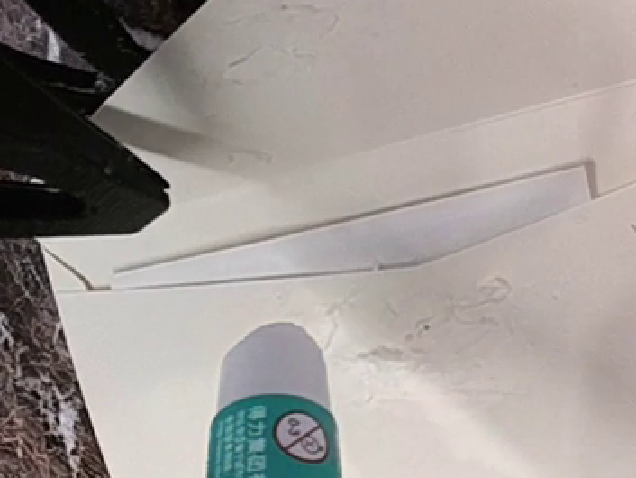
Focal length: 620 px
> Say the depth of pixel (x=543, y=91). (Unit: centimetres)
13.1 cm
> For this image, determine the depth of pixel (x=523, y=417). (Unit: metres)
0.144 m
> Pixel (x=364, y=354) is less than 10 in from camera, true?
yes
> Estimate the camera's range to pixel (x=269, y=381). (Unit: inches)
4.0 in
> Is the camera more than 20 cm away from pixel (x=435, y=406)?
no
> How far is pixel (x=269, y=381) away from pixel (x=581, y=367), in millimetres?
81 mm
